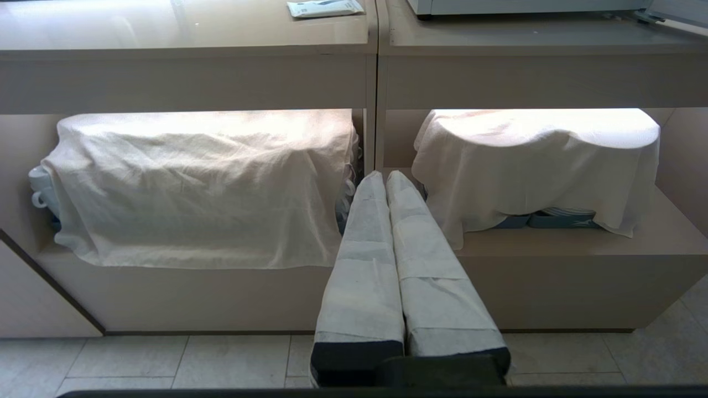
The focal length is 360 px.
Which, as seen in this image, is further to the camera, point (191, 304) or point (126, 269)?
point (191, 304)

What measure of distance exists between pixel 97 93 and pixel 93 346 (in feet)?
3.102

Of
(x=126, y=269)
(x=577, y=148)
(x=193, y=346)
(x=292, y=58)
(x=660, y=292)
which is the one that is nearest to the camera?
(x=292, y=58)

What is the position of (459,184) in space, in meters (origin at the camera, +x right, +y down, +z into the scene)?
(0.239, -0.042, 0.828)

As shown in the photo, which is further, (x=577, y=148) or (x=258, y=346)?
(x=258, y=346)

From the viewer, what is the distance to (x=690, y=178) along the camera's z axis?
3.085ft

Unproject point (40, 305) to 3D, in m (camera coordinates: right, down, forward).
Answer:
(-0.874, 0.286, 0.987)

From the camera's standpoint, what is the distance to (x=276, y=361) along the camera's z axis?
109.4 cm

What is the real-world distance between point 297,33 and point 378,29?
12.8 cm

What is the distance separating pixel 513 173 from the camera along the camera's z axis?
808mm

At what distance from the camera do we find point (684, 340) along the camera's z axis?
1132 mm

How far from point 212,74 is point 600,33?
590 millimetres

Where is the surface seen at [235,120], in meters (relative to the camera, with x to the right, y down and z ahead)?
(-0.301, -0.208, 0.901)

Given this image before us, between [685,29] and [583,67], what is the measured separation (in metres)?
0.151

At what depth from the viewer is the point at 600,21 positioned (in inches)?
22.66

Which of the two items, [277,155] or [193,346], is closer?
[277,155]

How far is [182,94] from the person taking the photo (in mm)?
565

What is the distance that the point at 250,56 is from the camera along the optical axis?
523 mm

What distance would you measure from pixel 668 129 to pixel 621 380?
2.393 ft

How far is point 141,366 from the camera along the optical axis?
3.564ft

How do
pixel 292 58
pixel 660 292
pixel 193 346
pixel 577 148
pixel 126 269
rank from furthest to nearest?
pixel 193 346 → pixel 660 292 → pixel 126 269 → pixel 577 148 → pixel 292 58

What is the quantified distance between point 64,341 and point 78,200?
23.61 inches

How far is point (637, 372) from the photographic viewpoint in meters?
1.064
